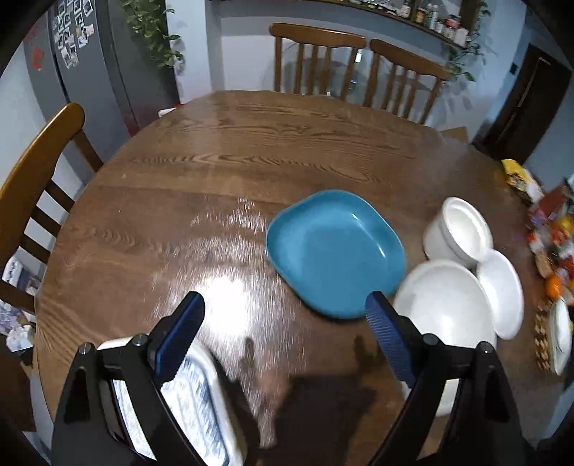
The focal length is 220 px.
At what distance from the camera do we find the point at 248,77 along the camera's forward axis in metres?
1.04

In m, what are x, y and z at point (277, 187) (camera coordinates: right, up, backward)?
(-0.013, 0.059, -0.270)

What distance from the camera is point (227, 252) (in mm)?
221

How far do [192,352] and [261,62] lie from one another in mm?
1328

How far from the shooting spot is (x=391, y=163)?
31.5cm

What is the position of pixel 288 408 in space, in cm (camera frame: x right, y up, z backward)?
(0.0, -15.0, -14.7)

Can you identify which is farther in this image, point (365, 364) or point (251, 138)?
point (251, 138)

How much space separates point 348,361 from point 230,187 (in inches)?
9.31

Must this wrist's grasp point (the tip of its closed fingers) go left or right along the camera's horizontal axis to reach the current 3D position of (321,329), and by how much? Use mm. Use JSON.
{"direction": "right", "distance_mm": 30}

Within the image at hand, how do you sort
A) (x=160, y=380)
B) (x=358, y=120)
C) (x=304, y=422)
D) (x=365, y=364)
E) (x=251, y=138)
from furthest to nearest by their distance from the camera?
1. (x=358, y=120)
2. (x=251, y=138)
3. (x=365, y=364)
4. (x=304, y=422)
5. (x=160, y=380)

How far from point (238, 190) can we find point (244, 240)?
0.237 ft

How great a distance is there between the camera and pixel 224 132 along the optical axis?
32.9 cm

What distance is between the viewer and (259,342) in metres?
0.18

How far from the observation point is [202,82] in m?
0.94

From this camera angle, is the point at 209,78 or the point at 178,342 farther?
the point at 209,78

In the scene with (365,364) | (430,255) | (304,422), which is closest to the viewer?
(304,422)

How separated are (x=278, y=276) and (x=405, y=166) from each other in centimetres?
27.8

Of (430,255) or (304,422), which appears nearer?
(304,422)

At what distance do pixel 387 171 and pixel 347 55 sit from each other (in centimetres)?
94.2

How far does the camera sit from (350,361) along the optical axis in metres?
0.17

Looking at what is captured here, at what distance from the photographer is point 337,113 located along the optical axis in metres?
0.38

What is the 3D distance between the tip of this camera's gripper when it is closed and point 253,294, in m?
0.08

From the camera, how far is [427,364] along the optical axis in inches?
2.20

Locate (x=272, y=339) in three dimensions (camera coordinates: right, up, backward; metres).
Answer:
(-0.014, -0.093, -0.180)

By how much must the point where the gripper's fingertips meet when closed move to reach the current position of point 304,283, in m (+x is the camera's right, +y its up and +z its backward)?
(0.016, -0.011, -0.075)

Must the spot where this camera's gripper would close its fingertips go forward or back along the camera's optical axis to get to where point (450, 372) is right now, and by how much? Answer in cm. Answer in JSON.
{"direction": "back", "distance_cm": 8.0}

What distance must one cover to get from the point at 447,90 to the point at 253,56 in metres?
1.15
